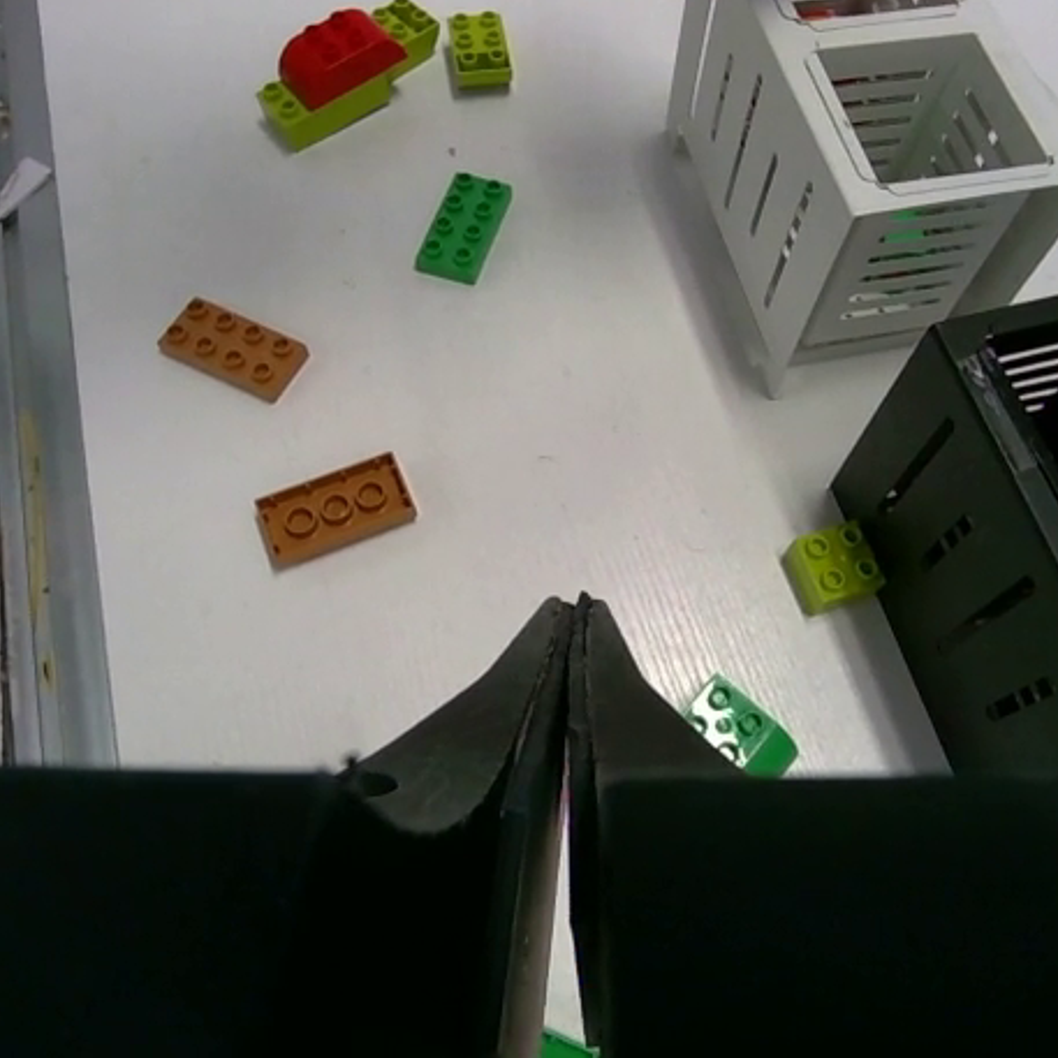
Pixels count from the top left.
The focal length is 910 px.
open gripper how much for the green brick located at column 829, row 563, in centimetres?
3.7 centimetres
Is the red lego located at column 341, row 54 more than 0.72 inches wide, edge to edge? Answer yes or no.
Yes
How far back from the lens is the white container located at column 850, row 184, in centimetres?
34.0 centimetres
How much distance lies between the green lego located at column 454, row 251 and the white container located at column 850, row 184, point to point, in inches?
8.2 inches
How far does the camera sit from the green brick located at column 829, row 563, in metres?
0.397 metres
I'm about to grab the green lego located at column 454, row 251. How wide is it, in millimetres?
33 millimetres
